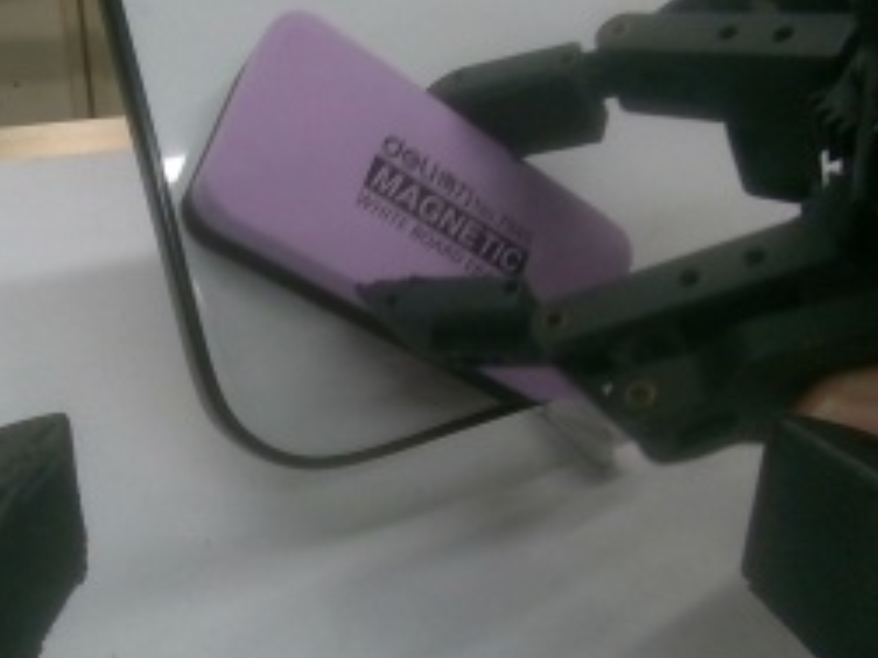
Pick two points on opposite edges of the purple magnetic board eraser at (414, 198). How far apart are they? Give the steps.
Actual span ≈ 5.4 cm
Edge pixels: (346, 304), (464, 122)
Apparent span = √((464 − 346)² + (304 − 122)²) = 217 px
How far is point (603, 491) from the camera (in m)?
0.233
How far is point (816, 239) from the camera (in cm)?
11.8
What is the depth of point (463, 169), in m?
0.183
